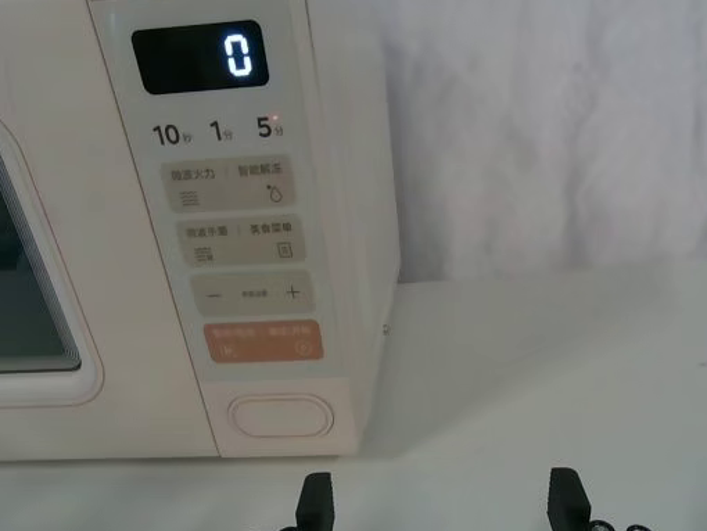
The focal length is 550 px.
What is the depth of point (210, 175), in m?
0.235
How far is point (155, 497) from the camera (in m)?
0.299
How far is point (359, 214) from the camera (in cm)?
31.1
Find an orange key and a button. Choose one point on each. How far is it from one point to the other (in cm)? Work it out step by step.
Orange key: at (262, 341), depth ≈ 27.0 cm
Button: at (280, 415), depth ≈ 29.0 cm
Difference in the image plane ≈ 4.1 cm
Depth difference = 29.0 - 27.0 = 2.0 cm
Total distance = sqrt(difference in the image plane^2 + depth difference^2) = sqrt(4.1^2 + 2.0^2) = 4.6 cm
